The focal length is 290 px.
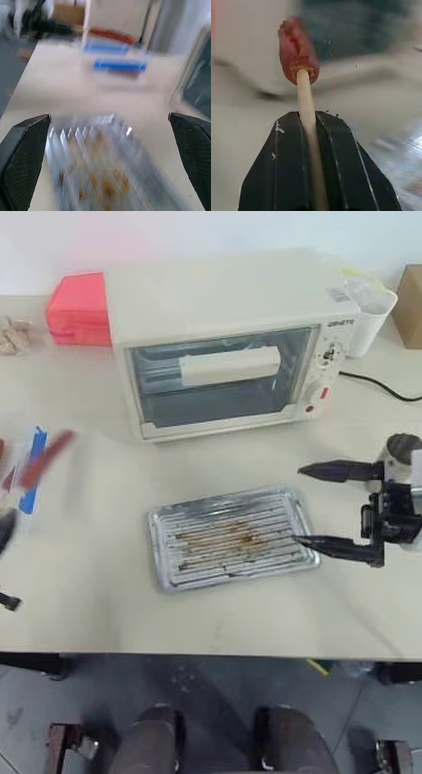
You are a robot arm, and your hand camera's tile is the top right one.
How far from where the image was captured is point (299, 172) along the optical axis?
2.60 inches

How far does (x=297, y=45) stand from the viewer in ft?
0.452

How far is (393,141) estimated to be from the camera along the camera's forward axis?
1.018ft

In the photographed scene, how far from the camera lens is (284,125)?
0.082m

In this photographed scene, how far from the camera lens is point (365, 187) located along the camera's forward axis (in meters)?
0.065

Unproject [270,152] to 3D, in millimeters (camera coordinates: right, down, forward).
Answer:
(-12, 12, 72)

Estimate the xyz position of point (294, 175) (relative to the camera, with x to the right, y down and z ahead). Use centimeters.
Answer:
(-0.5, 1.6, 6.5)

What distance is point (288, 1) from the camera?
0.288 m

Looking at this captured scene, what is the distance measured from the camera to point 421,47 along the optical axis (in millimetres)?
696

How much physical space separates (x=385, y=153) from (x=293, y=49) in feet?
0.609

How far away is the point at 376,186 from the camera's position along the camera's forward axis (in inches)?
2.60

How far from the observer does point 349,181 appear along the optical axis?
65mm

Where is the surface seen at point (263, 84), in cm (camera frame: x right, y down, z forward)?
(-6.5, -2.5, 34.4)
